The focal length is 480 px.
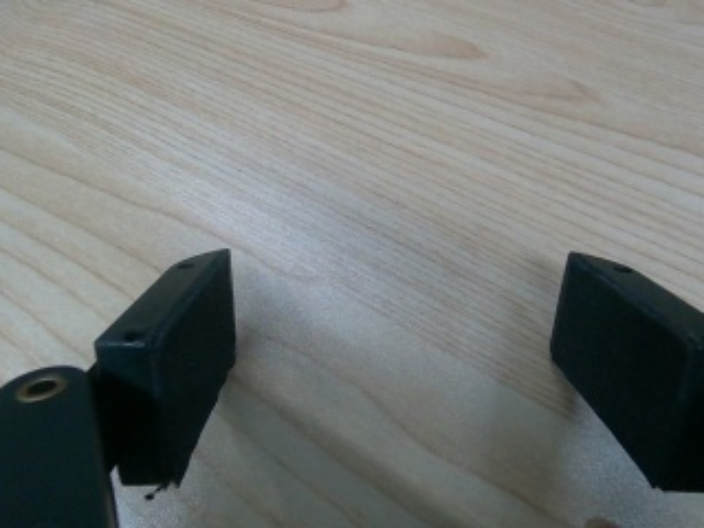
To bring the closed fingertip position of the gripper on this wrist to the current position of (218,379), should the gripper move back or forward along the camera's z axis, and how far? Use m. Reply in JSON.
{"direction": "back", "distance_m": 0.030}

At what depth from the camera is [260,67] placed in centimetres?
14.7

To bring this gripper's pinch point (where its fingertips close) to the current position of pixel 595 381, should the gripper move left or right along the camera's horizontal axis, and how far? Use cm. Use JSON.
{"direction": "right", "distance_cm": 3.2}

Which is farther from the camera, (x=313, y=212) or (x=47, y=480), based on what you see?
(x=313, y=212)

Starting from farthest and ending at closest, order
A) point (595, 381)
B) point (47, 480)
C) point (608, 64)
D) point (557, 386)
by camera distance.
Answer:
point (608, 64) > point (557, 386) > point (595, 381) > point (47, 480)

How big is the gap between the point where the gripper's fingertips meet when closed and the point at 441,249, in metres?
0.02

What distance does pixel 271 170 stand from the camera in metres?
0.13

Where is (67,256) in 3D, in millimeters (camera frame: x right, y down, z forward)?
(-69, -2, 114)

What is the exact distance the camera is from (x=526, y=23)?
0.16 meters

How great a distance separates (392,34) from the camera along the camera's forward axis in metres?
0.15

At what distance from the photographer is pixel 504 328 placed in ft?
0.35

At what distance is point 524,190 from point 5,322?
0.420ft

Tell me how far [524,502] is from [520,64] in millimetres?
123

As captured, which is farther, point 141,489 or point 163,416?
point 141,489

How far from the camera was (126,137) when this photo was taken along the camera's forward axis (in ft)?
0.43

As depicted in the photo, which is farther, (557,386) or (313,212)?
(313,212)

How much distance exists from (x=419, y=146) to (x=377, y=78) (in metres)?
0.03

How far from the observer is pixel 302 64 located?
147mm

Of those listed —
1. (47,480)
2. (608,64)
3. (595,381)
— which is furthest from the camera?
(608,64)

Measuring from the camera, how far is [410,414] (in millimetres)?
97

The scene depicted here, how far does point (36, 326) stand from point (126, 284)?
2.1 centimetres

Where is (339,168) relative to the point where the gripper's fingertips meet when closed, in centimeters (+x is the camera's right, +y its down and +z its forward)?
(-1.1, -3.2, 1.5)

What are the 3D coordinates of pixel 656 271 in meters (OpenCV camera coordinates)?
(0.072, 0.002, 0.113)

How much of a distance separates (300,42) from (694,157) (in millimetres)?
119

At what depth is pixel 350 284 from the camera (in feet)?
0.36

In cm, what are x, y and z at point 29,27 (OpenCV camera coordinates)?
(-10.7, -7.9, 15.6)

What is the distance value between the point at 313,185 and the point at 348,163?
0.038 feet
